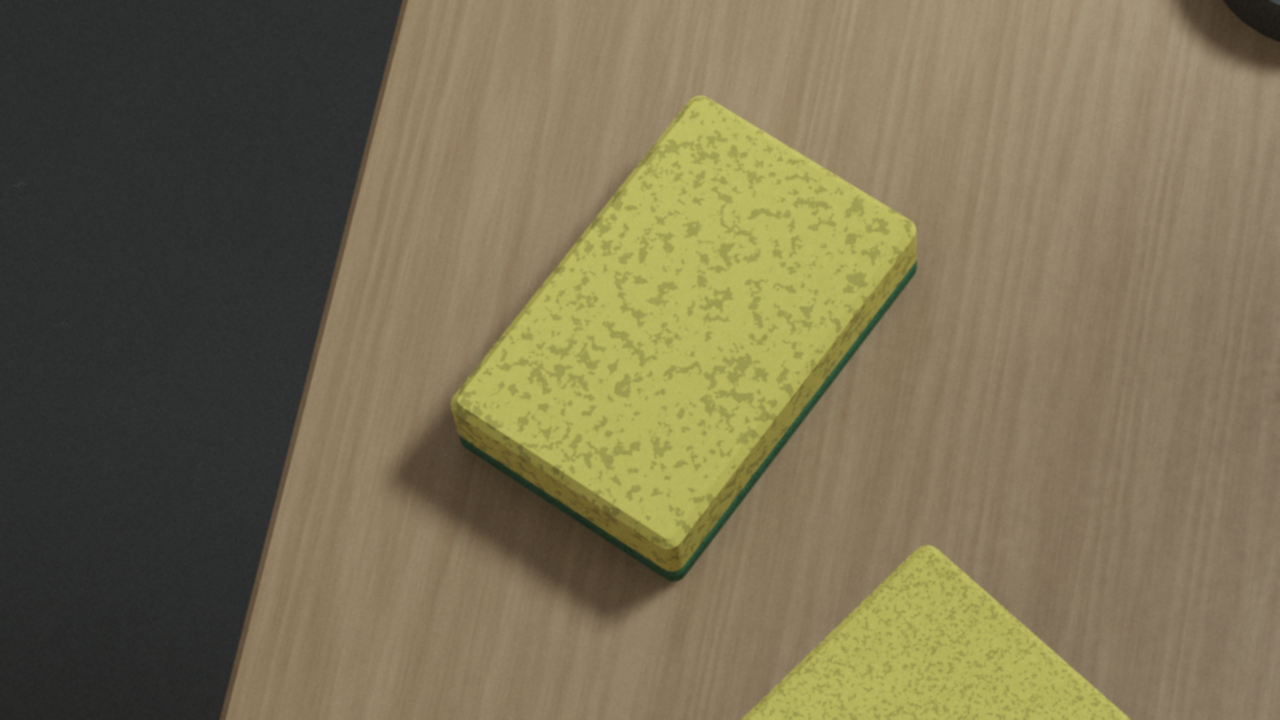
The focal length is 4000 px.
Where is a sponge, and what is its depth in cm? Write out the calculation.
Location: (686, 336)
Edge pixels: (554, 505), (815, 163)
Size in pixels = sqrt((815 - 554)**2 + (505 - 163)**2) = 430 px
True size ~ 11.2 cm
Distance from the camera = focal length * true size / size in pixels = 4000 * 11.2 / 430 = 104.2 cm
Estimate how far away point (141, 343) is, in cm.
201.7
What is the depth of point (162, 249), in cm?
203.9
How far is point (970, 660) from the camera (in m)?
0.959
